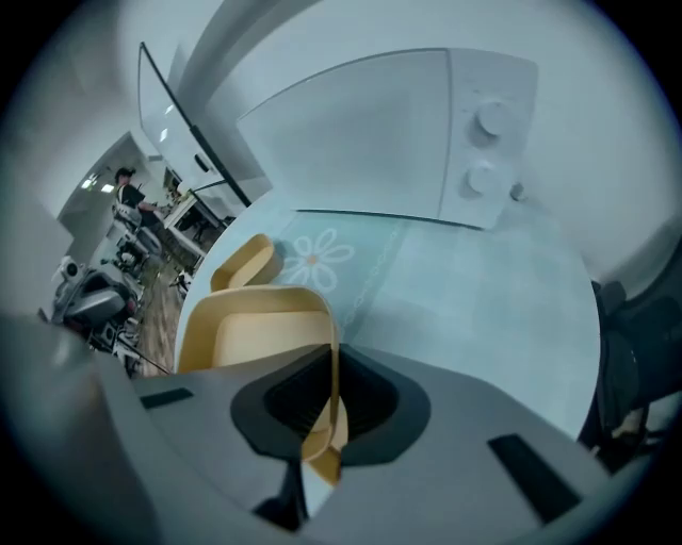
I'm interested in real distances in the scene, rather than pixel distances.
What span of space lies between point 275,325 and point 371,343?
0.403 feet

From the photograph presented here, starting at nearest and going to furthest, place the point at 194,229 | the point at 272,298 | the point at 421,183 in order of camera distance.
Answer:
the point at 272,298, the point at 421,183, the point at 194,229

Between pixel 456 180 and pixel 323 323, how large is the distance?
9.75 inches

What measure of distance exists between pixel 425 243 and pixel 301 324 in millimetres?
231

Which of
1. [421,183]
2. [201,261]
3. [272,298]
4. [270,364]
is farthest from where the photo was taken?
[201,261]

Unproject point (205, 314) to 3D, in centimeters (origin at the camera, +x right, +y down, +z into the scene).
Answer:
(-14.8, 5.2, 14.3)

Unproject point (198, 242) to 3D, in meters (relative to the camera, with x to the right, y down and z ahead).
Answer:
(-2.546, -0.466, 2.351)

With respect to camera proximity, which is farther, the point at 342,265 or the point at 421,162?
the point at 342,265

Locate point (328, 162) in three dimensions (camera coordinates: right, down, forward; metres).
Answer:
(-0.018, -0.179, 0.244)

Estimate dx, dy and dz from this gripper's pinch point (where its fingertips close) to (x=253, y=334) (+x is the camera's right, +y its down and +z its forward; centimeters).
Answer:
(-8.2, 1.6, 4.0)

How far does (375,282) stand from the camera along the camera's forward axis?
9.48 inches

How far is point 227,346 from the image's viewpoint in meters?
0.146

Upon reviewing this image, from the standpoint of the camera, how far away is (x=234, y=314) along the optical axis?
6.13 inches

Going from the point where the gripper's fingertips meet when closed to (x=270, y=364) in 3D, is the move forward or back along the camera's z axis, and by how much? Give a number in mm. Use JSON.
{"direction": "back", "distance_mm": 32}

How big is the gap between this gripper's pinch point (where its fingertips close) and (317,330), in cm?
3.2

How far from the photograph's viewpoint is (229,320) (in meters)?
0.154

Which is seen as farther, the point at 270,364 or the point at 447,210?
the point at 447,210

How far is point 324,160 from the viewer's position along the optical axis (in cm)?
24.3

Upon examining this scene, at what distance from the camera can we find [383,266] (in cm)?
25.2

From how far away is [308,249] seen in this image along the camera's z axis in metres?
0.324

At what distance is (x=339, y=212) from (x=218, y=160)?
0.750 m

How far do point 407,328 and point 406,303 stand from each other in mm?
34

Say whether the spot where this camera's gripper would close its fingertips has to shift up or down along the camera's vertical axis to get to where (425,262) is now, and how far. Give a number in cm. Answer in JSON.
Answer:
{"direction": "up", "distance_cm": 6.2}

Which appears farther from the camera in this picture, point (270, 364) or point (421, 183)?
point (421, 183)

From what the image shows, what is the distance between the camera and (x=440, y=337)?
0.173m

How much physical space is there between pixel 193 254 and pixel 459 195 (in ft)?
9.457

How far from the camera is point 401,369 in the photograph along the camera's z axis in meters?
0.072
